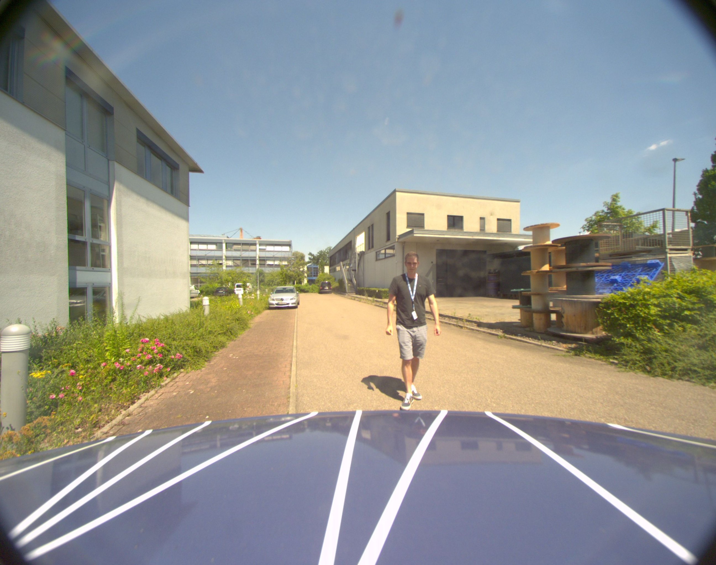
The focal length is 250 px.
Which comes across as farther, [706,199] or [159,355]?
[706,199]

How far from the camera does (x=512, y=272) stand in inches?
766

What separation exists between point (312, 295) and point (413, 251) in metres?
16.8

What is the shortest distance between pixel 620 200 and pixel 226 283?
4553 cm

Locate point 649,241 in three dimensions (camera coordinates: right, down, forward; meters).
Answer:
(7.07, -1.06, 6.13)

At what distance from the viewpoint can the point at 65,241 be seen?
7652mm

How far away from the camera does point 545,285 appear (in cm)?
648

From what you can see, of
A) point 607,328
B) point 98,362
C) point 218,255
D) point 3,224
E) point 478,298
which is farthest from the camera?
point 218,255

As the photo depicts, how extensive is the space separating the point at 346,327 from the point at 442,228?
52.4ft

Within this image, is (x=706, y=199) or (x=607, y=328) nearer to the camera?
(x=607, y=328)

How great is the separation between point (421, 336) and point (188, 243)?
54.1 ft

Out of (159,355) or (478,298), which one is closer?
(159,355)

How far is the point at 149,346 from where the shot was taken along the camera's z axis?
4.60 metres

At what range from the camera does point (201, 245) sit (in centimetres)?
4700

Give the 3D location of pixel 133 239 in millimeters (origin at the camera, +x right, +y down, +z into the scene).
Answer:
(-9384, -1894, 10450)

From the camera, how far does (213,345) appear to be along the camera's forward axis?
5.62 metres

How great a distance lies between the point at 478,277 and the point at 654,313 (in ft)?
64.2

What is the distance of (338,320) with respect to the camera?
1111cm

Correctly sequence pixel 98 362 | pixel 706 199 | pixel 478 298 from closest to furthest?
pixel 98 362, pixel 706 199, pixel 478 298

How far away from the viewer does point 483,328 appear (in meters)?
7.98

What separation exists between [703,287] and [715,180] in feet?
51.6

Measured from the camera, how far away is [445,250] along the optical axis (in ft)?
72.8

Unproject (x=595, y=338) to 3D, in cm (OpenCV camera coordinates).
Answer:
(497, 111, 529)
